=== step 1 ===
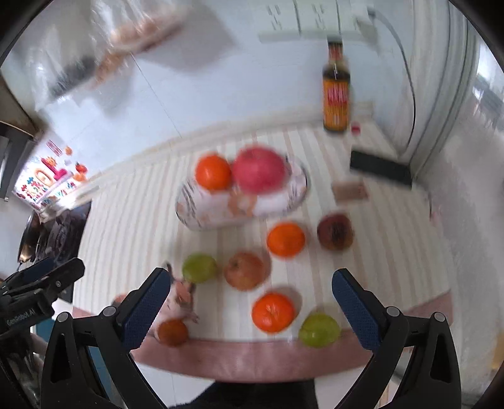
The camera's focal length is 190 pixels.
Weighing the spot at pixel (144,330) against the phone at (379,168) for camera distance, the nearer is the spot at pixel (144,330).
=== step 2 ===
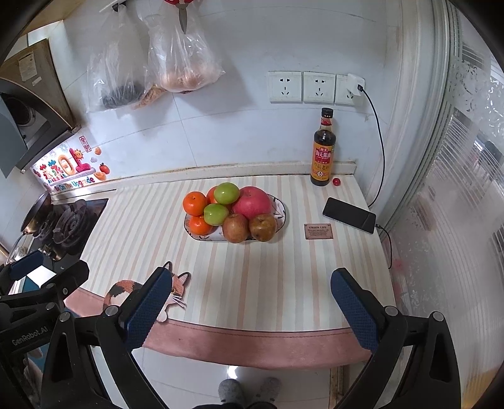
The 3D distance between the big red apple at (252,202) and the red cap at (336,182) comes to 11.9 in.
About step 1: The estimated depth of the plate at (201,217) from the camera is 15.7 in.
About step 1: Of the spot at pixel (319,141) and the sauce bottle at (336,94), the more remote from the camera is the spot at pixel (319,141).
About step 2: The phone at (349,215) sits 19.8 in from the camera.
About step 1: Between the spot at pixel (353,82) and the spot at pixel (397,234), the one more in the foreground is the spot at pixel (397,234).
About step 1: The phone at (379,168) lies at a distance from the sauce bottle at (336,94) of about 7.4 in.
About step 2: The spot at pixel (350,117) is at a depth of 18.4 in.
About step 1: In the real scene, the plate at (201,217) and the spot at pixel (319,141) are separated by 13.0 in, point to point.
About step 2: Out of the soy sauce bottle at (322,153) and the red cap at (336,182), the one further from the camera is the red cap.
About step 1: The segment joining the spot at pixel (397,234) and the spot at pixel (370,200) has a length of 3.5 in.
